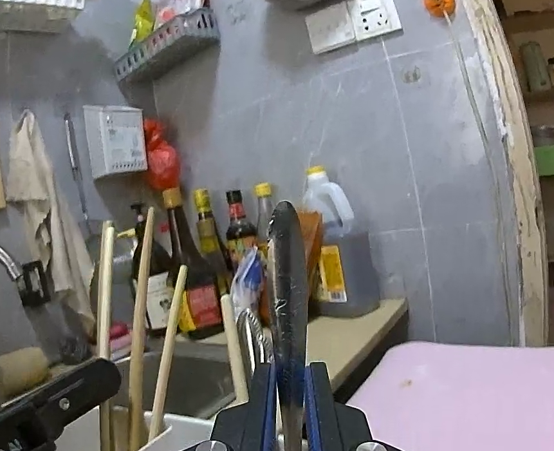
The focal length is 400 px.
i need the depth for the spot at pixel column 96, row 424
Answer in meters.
Around 0.183 m
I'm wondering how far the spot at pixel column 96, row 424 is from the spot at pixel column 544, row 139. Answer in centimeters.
Around 186.4 cm
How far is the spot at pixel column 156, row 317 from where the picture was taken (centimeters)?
Around 71.8 cm
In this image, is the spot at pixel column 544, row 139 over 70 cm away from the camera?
Yes
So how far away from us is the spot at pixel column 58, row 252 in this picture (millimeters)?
Around 640 mm
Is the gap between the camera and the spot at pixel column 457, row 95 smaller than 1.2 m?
Yes
